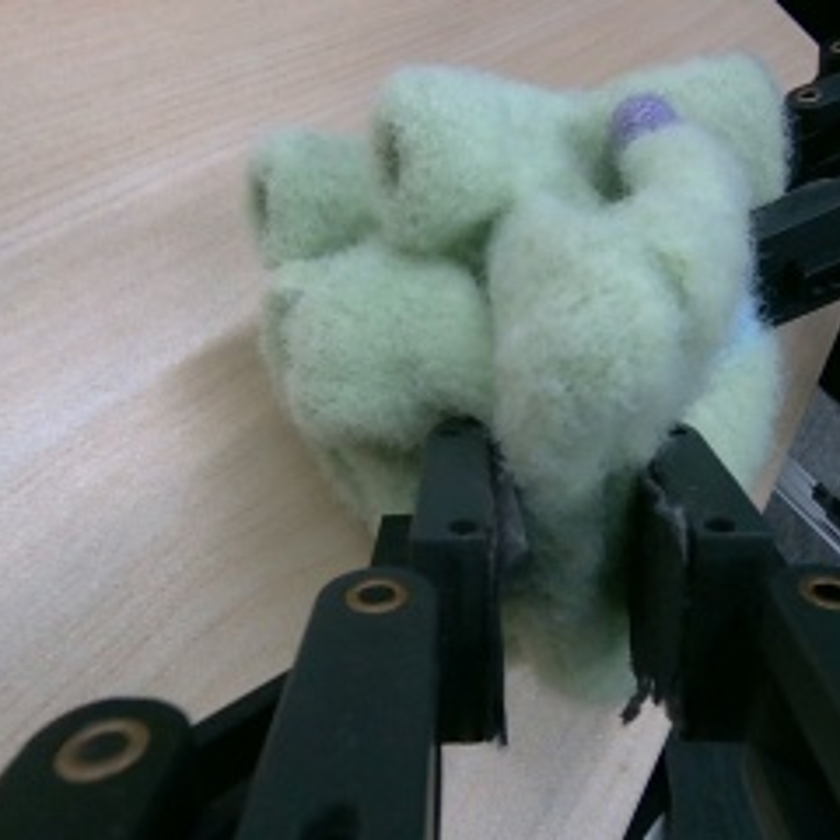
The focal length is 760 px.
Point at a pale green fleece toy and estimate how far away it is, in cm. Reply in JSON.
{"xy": [509, 253], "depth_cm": 8.9}
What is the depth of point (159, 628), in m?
0.107
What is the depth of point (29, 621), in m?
0.100
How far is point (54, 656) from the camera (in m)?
0.099
